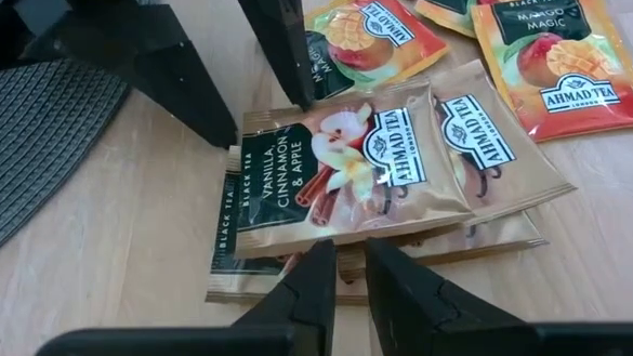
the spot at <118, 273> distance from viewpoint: 14.3 centimeters.
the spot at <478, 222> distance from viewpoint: 11.9 centimeters.
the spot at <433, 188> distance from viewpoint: 12.0 centimeters.
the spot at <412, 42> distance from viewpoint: 17.4 centimeters.
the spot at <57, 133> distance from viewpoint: 17.2 centimeters.
